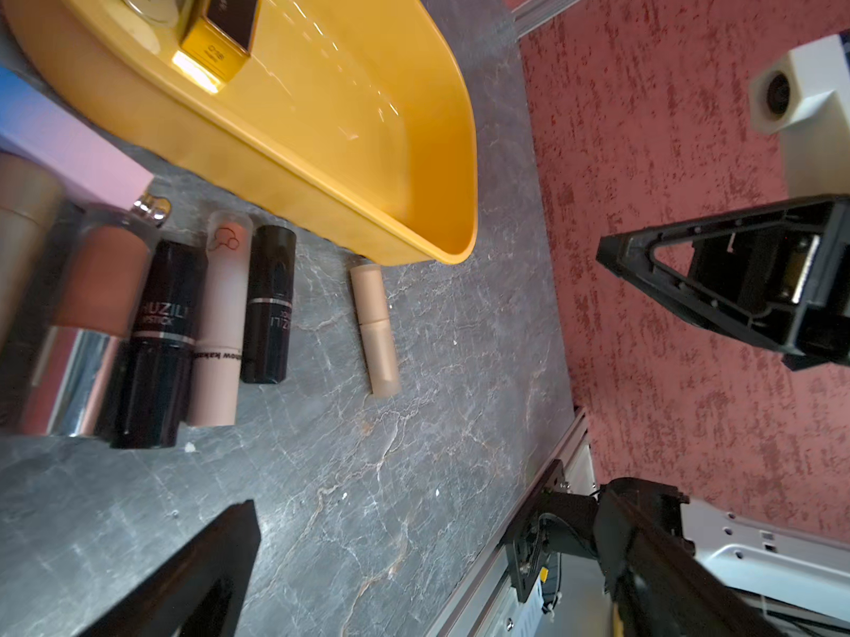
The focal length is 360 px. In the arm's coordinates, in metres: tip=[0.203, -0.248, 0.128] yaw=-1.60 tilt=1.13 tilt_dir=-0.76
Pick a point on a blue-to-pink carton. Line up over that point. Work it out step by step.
Blue-to-pink carton: at (32, 127)
Where the gripper would land: (209, 479)
Gap right in the picture ≈ -0.081 m
Gap up in the picture ≈ 0.110 m
Picture right, in the arm's axes = (cos(yaw), sin(yaw)) = (cos(-1.60), sin(-1.60)) = (-0.029, -1.000)
Picture up, in the arm's axes = (-sin(yaw), cos(yaw)) = (1.000, -0.029)
Move = gap right * picture right + gap up * picture up = -0.081 * (-0.029, -1.000) + 0.110 * (1.000, -0.029) = (0.112, 0.078) m
Target = tip + move = (0.203, -0.248) + (0.112, 0.078) = (0.315, -0.170) m
Length of the move = sqrt(0.112^2 + 0.078^2) = 0.136 m
Lined up before moving (within 0.02 m)? 0.136 >= 0.02, so no
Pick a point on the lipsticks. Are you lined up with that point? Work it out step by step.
Lipsticks: at (186, 325)
Where the gripper would land: (209, 479)
Gap right in the picture ≈ -0.027 m
Gap up in the picture ≈ 0.059 m
Picture right, in the arm's axes = (cos(yaw), sin(yaw)) = (cos(-1.60), sin(-1.60)) = (-0.029, -1.000)
Picture up, in the arm's axes = (-sin(yaw), cos(yaw)) = (1.000, -0.029)
Move = gap right * picture right + gap up * picture up = -0.027 * (-0.029, -1.000) + 0.059 * (1.000, -0.029) = (0.060, 0.025) m
Target = tip + move = (0.203, -0.248) + (0.060, 0.025) = (0.263, -0.223) m
Length of the move = sqrt(0.060^2 + 0.025^2) = 0.065 m
Lined up (within 0.02 m)? 0.065 >= 0.02, so no
